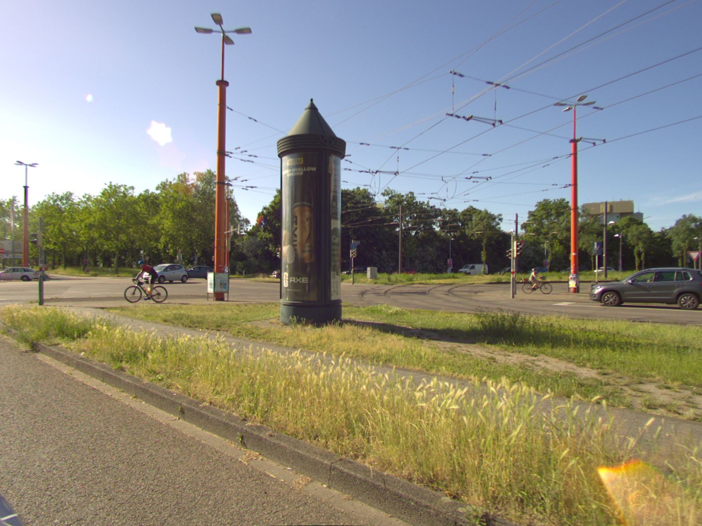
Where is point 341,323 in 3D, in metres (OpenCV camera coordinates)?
(-0.24, 1.40, 10.36)

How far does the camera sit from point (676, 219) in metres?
56.8

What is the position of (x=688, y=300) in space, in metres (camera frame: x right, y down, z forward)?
(13.29, 1.44, 18.30)

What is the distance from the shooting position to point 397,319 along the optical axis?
1240cm

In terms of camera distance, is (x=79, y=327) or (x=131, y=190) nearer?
(x=79, y=327)

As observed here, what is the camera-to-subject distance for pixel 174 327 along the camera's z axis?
32.5 feet

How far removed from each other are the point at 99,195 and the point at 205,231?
16.3 m

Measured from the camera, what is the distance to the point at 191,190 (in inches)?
2818

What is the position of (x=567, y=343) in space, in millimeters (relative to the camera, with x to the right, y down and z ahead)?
(3798, 1377, 7997)

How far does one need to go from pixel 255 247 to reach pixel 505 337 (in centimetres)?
6103

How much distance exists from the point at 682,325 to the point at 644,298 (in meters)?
8.34

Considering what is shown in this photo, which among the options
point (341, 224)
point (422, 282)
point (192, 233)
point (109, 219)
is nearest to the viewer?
point (341, 224)

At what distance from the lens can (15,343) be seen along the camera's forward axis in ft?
24.1

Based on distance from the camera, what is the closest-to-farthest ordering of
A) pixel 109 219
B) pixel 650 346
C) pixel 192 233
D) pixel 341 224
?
pixel 650 346 < pixel 341 224 < pixel 109 219 < pixel 192 233

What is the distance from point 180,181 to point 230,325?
6969 centimetres

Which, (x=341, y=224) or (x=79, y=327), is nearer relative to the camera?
(x=79, y=327)

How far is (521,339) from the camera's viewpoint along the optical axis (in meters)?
8.56

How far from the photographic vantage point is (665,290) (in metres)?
18.7

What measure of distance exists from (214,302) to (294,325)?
10669 mm

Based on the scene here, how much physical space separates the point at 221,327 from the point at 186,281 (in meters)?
30.5

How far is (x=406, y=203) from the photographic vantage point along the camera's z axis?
78772mm

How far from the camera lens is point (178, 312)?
46.6ft

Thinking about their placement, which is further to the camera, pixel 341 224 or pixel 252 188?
pixel 252 188
